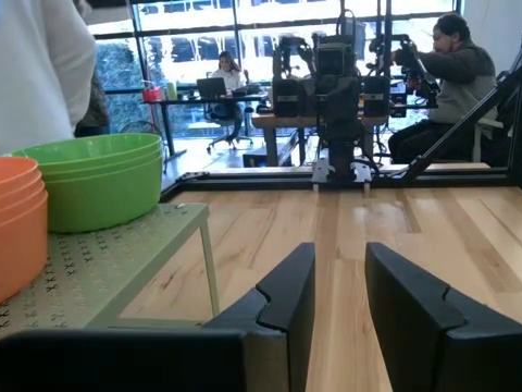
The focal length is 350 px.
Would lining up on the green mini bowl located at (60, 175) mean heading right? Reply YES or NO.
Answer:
NO
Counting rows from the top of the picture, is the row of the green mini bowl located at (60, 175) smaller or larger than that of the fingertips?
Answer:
smaller
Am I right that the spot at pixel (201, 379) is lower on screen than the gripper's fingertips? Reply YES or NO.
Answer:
YES
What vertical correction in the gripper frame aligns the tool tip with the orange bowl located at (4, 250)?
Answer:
0.033 metres down
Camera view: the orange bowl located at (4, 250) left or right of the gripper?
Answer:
left
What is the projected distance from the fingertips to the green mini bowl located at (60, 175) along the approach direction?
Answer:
0.134 metres
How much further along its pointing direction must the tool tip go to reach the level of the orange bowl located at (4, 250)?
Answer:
0.066 metres
